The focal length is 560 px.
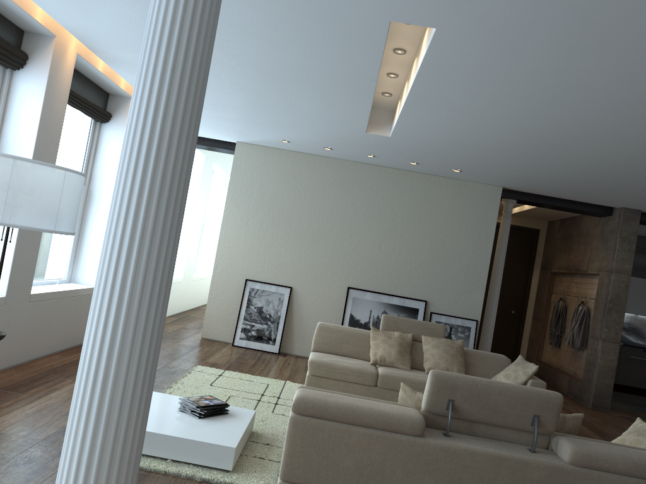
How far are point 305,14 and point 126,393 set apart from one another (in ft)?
9.68

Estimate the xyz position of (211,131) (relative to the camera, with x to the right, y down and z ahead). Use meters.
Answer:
(-1.60, -1.58, 7.99)

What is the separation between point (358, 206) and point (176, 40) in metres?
7.12

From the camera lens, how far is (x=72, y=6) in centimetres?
415

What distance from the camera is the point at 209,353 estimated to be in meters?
7.34

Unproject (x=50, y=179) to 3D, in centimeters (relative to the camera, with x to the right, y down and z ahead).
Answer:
(-147, -34, 301)

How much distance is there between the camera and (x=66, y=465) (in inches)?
49.0

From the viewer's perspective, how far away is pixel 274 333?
816cm

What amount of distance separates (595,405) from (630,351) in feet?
9.38

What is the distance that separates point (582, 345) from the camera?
8.75 m

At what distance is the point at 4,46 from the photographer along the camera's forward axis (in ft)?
15.0

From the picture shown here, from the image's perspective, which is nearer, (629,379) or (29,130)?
(29,130)

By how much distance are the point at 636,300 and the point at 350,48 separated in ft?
30.6

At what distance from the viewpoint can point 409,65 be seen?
4.95 metres

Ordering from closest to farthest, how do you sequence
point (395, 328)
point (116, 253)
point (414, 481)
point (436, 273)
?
point (116, 253)
point (414, 481)
point (395, 328)
point (436, 273)

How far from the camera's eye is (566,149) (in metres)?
5.64

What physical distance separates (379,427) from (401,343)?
11.4 ft

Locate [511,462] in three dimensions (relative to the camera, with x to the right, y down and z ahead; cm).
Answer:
(104, 122, 309)

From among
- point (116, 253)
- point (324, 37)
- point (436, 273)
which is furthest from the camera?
point (436, 273)

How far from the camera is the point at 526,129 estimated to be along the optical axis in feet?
17.1

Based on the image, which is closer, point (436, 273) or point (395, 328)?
point (395, 328)

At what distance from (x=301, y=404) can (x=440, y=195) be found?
5.73 meters
